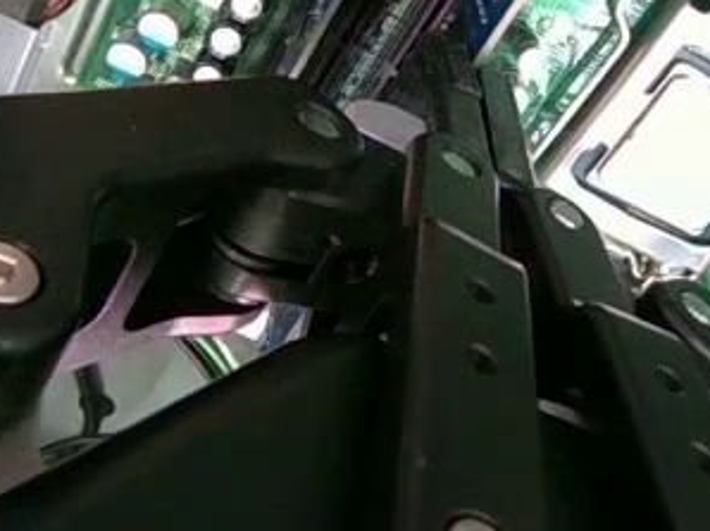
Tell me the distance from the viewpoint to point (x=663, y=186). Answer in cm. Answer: 19.9 cm
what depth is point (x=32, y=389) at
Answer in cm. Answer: 7.4 cm
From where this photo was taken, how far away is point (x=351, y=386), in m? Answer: 0.086 m
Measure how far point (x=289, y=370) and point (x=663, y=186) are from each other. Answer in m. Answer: 0.137 m
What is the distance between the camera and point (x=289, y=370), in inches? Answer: 3.3 in
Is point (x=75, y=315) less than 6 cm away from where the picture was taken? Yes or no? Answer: no
